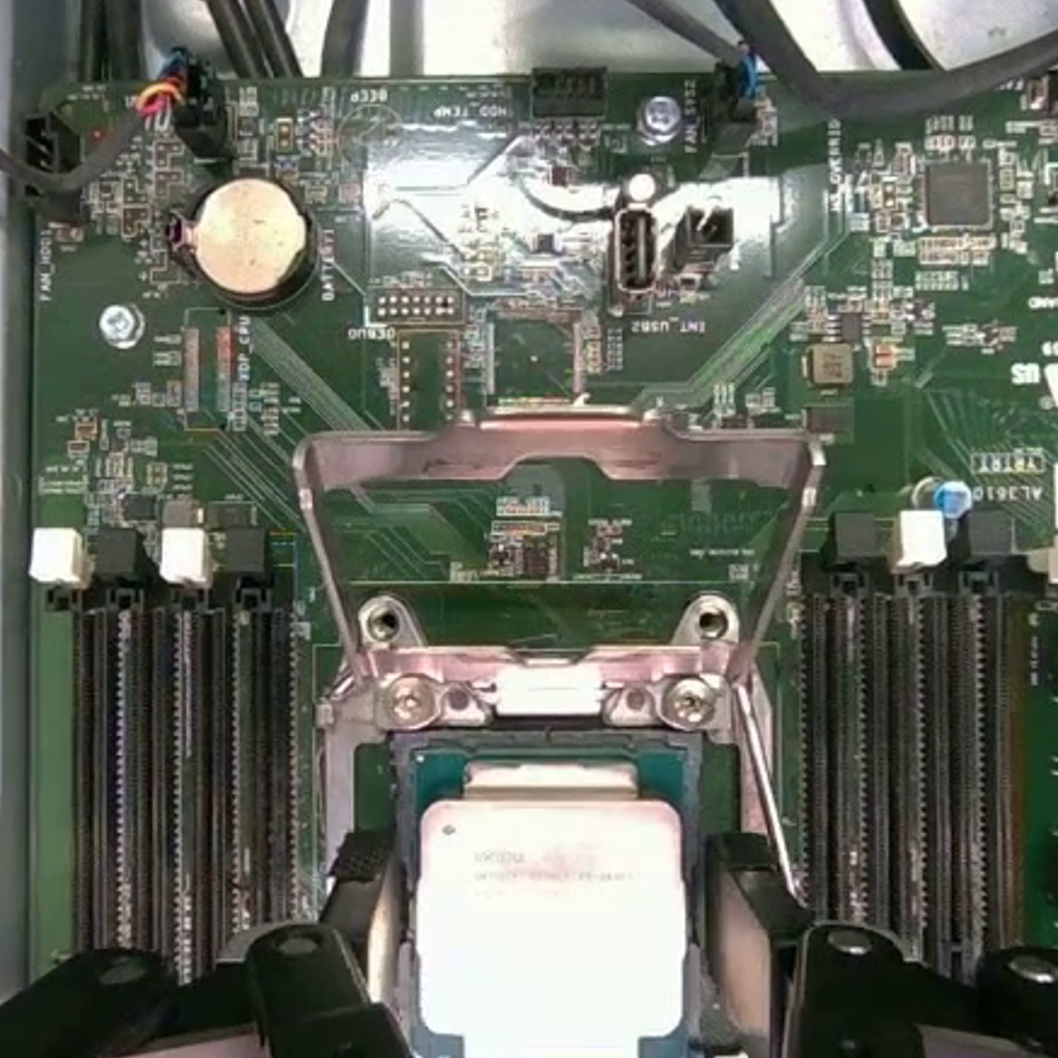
the way the green motherboard seen at <1008, 301> has to move sideways to be horizontally centred in the shot: left.
To bring the chip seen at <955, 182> to the horizontal middle of the image, push it to the left.
